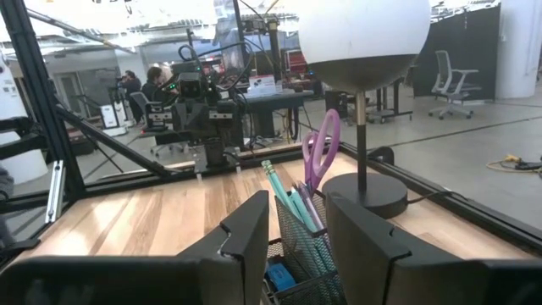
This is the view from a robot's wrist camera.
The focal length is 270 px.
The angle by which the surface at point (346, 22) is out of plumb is 3°.
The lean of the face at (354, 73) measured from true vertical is 42°.
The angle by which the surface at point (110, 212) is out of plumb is 90°.
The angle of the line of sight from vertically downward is 72°.
